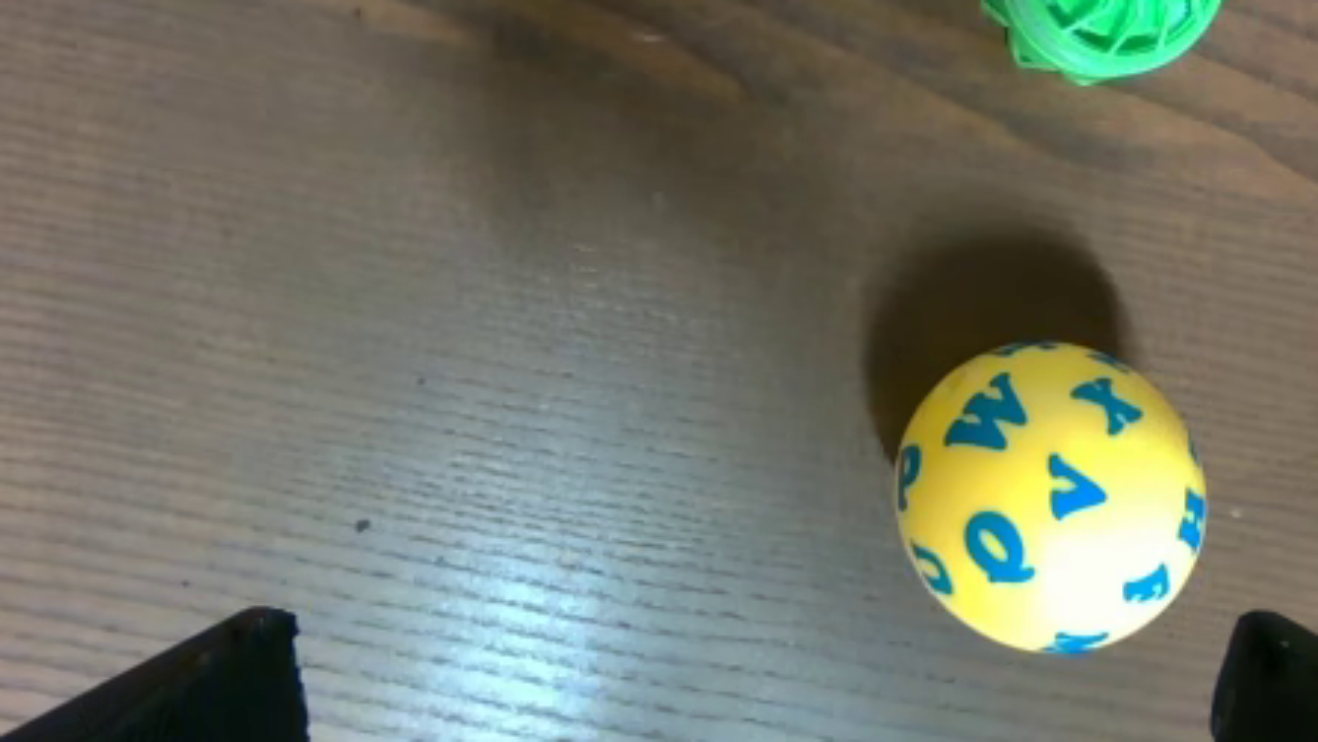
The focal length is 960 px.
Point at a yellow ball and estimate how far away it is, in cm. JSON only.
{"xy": [1050, 480], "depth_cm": 18.2}
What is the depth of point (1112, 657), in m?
0.253
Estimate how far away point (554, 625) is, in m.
0.236
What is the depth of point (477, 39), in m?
0.221
